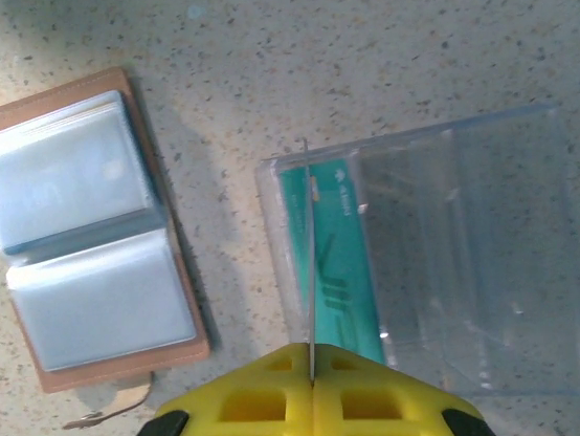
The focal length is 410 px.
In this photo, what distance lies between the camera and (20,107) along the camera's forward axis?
219mm

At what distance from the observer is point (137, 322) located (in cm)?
22.2

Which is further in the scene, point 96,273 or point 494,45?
point 96,273

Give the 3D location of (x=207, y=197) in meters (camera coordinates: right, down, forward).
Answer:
(-0.043, -0.011, 0.217)

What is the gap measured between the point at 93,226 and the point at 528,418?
24.6 centimetres

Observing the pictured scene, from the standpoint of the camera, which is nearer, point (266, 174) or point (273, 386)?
point (273, 386)

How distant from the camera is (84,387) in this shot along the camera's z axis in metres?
0.244

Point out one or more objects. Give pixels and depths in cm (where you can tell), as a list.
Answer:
- clear case (473, 251)
- thin card (343, 261): 16.9 cm

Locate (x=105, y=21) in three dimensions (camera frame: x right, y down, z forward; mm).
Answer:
(-95, -101, 213)

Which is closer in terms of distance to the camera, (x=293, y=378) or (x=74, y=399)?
(x=293, y=378)

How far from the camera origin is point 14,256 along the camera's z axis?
22.6cm

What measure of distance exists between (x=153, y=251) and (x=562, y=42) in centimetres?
22.2

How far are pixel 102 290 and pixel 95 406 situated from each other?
76mm

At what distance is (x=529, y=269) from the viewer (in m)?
0.196

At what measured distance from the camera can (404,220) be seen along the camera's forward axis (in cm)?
20.2

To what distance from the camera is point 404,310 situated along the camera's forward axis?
0.208 meters

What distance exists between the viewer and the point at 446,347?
0.680ft

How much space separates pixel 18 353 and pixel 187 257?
12.4 centimetres
